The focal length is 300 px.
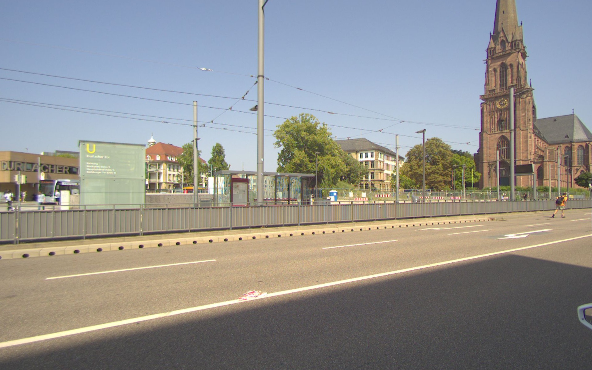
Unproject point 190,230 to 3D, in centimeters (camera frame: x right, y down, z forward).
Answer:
(-354, 137, 997)

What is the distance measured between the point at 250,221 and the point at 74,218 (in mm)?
5269

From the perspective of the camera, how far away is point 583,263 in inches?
247

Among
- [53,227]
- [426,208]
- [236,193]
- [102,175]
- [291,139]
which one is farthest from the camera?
[291,139]

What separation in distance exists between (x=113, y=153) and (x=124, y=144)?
0.82 m

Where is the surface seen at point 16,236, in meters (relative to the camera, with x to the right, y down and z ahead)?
(-7.28, 1.23, 7.84)

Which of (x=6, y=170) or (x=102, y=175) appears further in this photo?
(x=6, y=170)

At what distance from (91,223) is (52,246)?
1.06m

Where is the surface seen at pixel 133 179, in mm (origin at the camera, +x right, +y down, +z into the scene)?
(-10389, -479, 19102)

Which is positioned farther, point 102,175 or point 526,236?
point 102,175

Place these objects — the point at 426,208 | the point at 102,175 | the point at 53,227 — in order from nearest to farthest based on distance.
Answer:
1. the point at 53,227
2. the point at 426,208
3. the point at 102,175

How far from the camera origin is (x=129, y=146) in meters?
18.8

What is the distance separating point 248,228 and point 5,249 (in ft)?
21.2

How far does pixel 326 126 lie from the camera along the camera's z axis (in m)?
76.3

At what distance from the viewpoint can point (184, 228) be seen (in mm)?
10182

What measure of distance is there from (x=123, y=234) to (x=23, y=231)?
7.44ft

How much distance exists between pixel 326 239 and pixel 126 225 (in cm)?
611

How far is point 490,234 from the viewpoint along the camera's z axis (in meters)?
10.5

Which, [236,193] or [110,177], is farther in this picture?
[236,193]

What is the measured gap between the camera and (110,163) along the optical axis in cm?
1826

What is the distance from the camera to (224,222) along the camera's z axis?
1071 cm

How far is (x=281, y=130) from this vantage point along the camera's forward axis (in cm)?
7244

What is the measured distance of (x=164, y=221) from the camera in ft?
31.8
